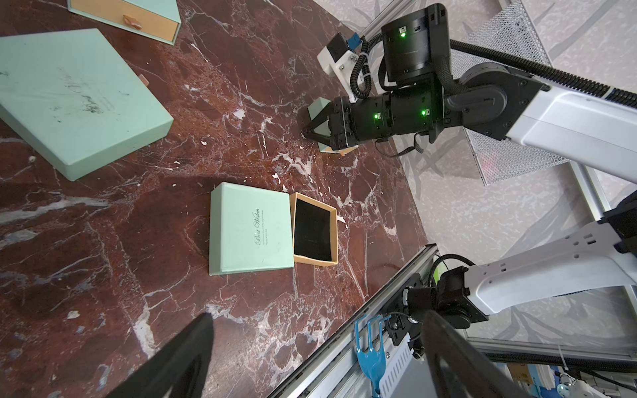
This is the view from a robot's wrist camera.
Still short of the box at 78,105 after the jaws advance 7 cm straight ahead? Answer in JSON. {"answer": true}
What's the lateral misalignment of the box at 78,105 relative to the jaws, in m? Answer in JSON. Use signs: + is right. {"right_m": -0.190}
